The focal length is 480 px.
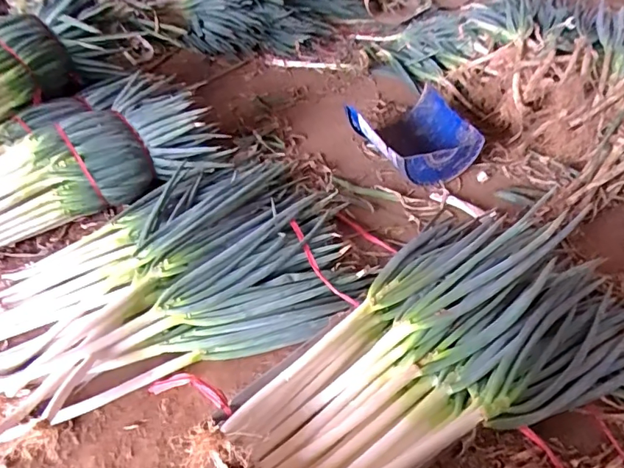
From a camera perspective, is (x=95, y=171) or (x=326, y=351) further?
(x=95, y=171)

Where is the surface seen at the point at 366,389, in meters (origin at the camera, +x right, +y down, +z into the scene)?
(0.097, 0.275, 0.858)

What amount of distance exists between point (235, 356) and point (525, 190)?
1.05 metres

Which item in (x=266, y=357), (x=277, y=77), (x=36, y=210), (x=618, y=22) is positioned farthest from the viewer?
(x=277, y=77)

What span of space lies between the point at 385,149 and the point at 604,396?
89.2 centimetres

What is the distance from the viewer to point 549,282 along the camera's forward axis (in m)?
0.94

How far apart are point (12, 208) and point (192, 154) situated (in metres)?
0.52

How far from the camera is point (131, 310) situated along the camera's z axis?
3.529 ft

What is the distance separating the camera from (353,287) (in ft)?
3.77

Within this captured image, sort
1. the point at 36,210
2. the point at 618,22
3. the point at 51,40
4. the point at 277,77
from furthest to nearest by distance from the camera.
the point at 277,77 > the point at 618,22 > the point at 51,40 > the point at 36,210

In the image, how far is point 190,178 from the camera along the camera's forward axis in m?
1.50

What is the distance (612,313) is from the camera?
3.371 ft

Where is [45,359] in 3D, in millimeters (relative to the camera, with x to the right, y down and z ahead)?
(-543, 255, 987)

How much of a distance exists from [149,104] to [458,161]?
0.98m

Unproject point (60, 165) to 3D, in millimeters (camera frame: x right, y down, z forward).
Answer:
(-693, -190, 1337)

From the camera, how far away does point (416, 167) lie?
1432mm

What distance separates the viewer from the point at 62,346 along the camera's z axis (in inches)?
40.31

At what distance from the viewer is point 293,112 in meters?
2.16

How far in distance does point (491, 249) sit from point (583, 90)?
1074 millimetres

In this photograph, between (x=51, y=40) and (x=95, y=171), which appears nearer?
(x=95, y=171)

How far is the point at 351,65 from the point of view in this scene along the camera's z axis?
2432mm

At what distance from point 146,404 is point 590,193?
1309 millimetres

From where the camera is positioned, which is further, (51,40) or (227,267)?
(51,40)
